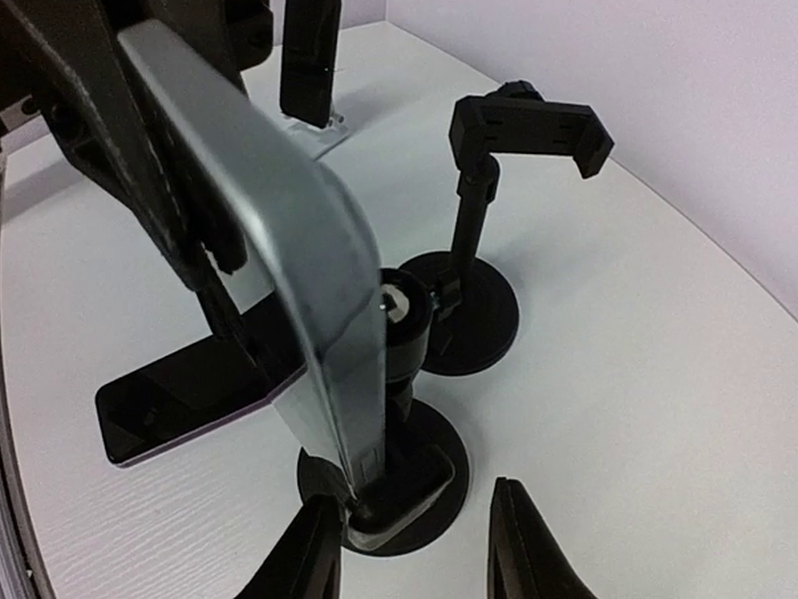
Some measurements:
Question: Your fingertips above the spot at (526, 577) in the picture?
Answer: Yes

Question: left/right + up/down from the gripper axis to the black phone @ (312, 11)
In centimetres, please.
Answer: Left: 8.3 cm / up: 15.2 cm

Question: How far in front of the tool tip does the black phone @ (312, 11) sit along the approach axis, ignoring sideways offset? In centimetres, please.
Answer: 41.0 cm

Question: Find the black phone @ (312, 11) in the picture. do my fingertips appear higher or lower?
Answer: Lower

